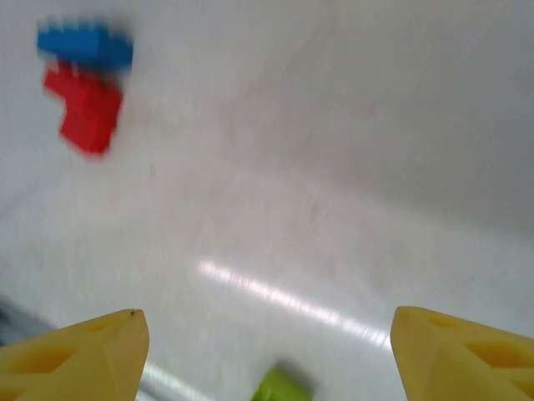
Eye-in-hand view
Suppose the blue lego located at x=83, y=43 is moved to where the green lego located at x=284, y=386 now sits. Which way does it go in the image, left or right?
right
Looking from the camera, on which side of the green lego located at x=284, y=386 would you find the blue lego located at x=83, y=43, left or right?
left
If a scanner read this picture from top to bottom, which of the green lego located at x=284, y=386 or the blue lego located at x=83, y=43 would get scanned first?
the blue lego
